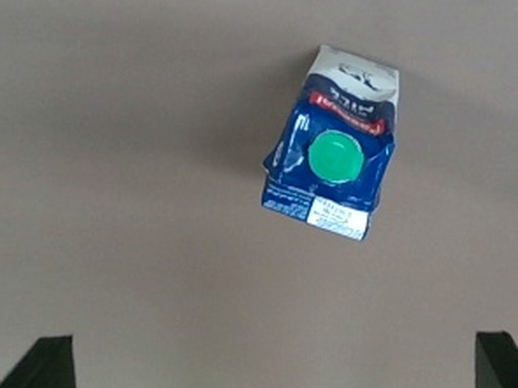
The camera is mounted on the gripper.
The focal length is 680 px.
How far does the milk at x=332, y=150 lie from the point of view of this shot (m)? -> 0.43 metres
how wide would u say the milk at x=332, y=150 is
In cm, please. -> 7 centimetres
